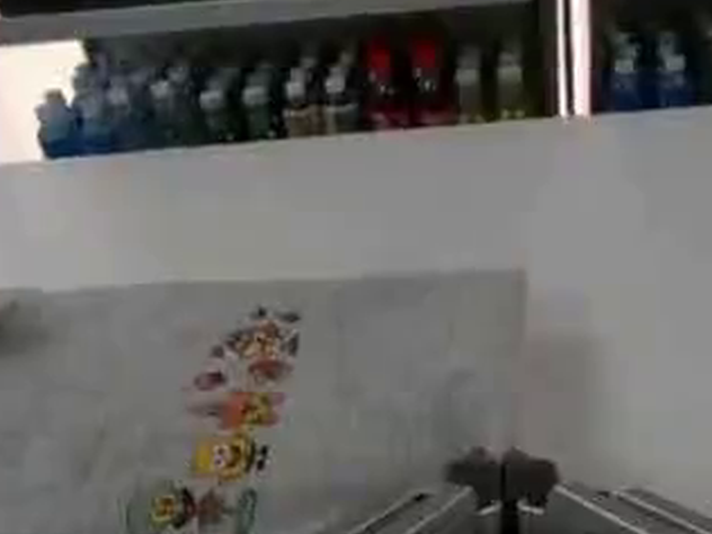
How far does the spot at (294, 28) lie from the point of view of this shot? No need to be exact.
Approximately 1.4 m
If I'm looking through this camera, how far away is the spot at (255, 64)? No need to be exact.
Approximately 1.4 m
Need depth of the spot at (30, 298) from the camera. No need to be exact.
Approximately 0.3 m
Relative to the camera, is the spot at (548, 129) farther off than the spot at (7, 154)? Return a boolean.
False
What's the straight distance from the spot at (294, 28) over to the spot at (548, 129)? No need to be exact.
Approximately 1.1 m
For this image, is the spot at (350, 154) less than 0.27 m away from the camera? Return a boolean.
False
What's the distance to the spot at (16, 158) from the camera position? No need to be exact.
Approximately 2.2 m
